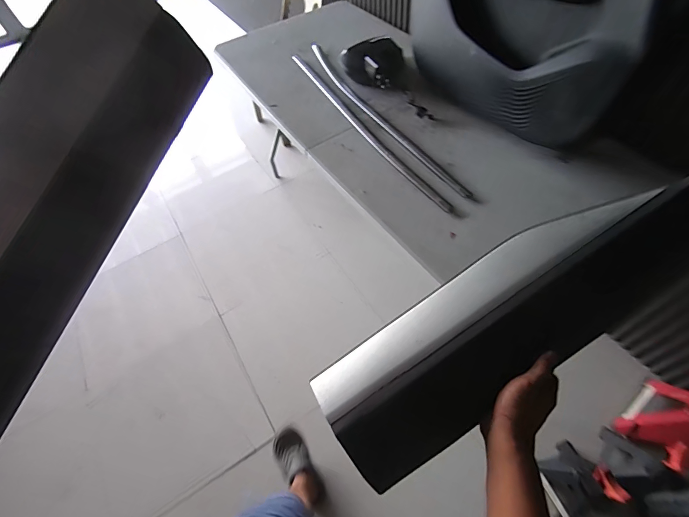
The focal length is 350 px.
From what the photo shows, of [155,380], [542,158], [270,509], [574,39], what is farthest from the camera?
[155,380]

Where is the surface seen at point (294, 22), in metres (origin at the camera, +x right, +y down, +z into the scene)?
(-0.250, -1.189, 1.776)

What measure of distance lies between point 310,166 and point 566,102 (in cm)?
149.3

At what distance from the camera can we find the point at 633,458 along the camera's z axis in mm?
1103

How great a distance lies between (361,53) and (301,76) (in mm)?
282

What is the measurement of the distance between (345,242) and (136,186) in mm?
1262

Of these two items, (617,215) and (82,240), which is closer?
(82,240)

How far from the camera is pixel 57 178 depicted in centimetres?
36.1

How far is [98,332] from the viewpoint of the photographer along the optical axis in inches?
64.08

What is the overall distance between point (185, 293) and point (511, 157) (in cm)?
171.8

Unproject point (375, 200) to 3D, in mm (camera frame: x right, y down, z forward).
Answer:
(87, -164, 1002)

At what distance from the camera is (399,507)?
121.6 centimetres

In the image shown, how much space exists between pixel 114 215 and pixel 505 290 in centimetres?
50.9

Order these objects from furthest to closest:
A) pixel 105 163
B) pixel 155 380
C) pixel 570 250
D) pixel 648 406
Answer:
pixel 155 380
pixel 648 406
pixel 570 250
pixel 105 163

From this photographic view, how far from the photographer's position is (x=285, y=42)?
1.595 m

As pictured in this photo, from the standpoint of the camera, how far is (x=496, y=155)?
3.504 feet

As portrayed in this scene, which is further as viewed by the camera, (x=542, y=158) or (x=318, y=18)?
(x=318, y=18)

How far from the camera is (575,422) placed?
1.255 meters

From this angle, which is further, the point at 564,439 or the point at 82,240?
the point at 564,439

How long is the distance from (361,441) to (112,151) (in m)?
0.461

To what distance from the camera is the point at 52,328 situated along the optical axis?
0.405 meters

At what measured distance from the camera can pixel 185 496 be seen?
1289 millimetres

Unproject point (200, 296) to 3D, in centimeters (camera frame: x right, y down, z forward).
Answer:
(-80.4, 21.4, 196.0)
